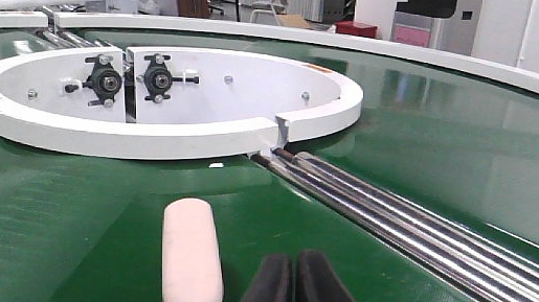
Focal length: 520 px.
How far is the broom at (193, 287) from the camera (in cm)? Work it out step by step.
True size ~ 3.9 cm
Endpoints: (162, 287), (223, 287)
Apparent size = 223 - 162 = 61 px
Distance = focal length * true size / apparent size = 520 * 3.9 / 61 = 33.2 cm
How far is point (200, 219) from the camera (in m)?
0.403
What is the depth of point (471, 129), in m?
0.906
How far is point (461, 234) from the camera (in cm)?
53.9
